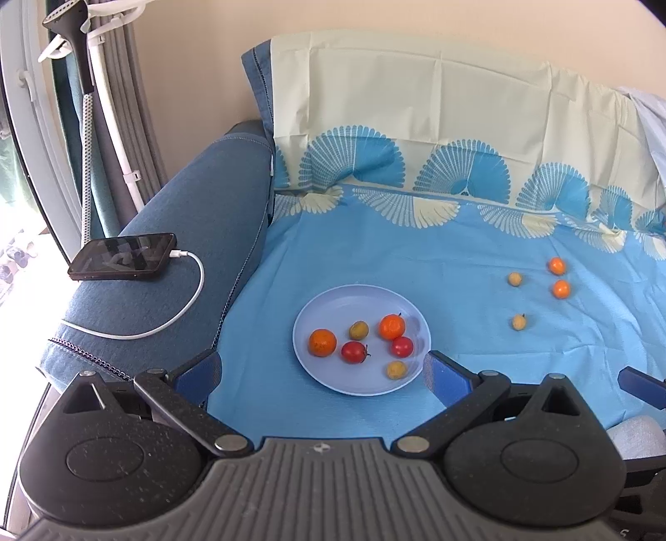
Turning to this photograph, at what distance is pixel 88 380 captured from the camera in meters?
0.075

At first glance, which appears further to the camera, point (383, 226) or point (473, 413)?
point (383, 226)

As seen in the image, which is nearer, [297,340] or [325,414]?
[325,414]

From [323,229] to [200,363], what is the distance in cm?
53.0

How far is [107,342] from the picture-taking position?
0.813 feet

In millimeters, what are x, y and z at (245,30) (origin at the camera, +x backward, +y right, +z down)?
(-618, -215, -671)

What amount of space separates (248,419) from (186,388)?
27.3 centimetres

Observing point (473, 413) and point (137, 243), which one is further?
point (137, 243)

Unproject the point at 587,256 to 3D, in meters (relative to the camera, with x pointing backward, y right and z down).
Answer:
(-0.543, 0.631, -0.052)

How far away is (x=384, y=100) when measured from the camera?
0.594m

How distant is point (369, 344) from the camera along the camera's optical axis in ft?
1.385

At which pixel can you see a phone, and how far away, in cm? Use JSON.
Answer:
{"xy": [122, 257], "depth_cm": 31.8}

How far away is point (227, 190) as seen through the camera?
1.650ft

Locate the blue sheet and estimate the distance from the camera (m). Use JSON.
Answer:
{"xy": [416, 258], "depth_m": 0.561}

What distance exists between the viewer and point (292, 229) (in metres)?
0.606

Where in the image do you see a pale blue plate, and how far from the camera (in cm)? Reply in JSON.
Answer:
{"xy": [333, 298], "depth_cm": 47.4}

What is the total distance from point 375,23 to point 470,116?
337 mm

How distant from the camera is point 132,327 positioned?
0.271 m

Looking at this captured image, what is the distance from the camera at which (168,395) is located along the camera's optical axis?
7.7cm

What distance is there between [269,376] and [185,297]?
0.147 metres
